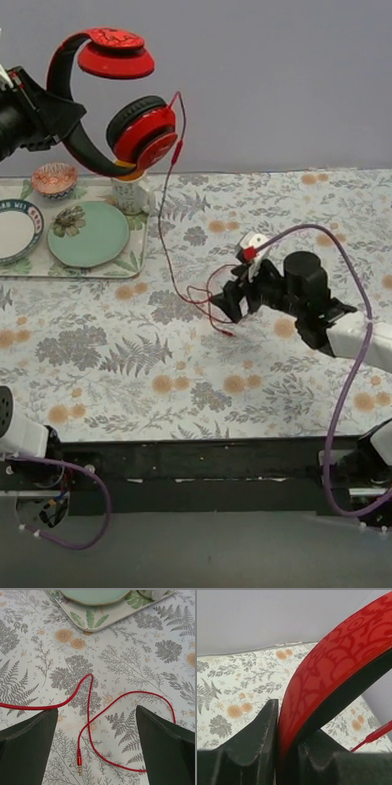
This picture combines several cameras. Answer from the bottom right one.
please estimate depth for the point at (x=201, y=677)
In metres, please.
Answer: Approx. 0.699 m
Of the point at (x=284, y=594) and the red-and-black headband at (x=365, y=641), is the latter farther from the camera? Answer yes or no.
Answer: No
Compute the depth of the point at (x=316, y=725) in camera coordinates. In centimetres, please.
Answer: Approx. 9.3 cm
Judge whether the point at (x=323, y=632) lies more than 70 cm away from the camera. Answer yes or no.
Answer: Yes
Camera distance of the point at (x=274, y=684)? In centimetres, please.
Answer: Approx. 81.4 cm
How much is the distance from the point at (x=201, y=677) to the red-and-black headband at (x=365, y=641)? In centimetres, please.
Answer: Approx. 67.7 cm
